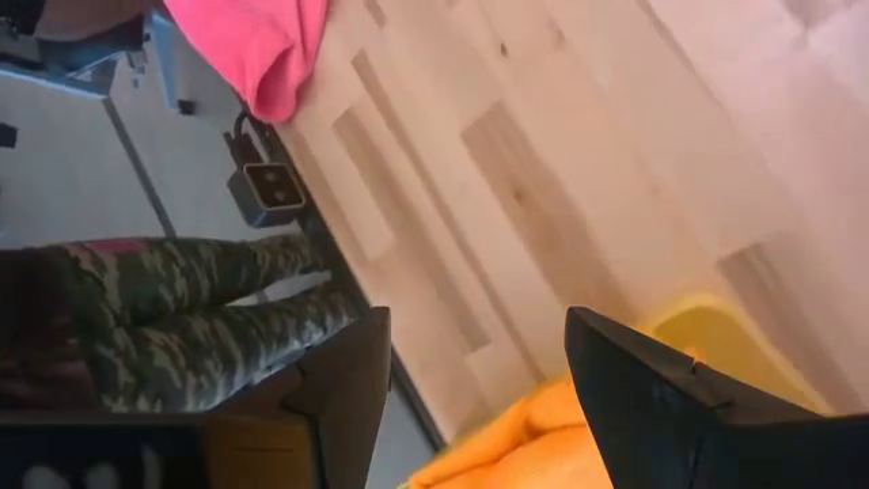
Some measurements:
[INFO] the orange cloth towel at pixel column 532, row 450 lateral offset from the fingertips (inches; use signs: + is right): +1.9
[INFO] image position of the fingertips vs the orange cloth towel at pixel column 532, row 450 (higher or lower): higher
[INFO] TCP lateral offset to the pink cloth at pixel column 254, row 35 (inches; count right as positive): -6.3
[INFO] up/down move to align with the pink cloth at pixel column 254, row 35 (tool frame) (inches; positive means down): -3.6
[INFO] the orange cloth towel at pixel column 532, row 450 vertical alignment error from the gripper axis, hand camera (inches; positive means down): +6.0
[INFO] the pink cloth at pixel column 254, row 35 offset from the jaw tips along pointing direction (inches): 11.9
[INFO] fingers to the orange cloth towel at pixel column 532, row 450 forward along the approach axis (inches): 4.4
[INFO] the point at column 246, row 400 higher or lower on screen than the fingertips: lower
